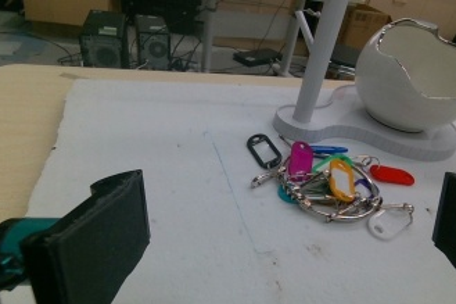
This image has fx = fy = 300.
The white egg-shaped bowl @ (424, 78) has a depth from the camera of 38.9 cm.
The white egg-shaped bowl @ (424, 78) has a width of 12.7 cm.
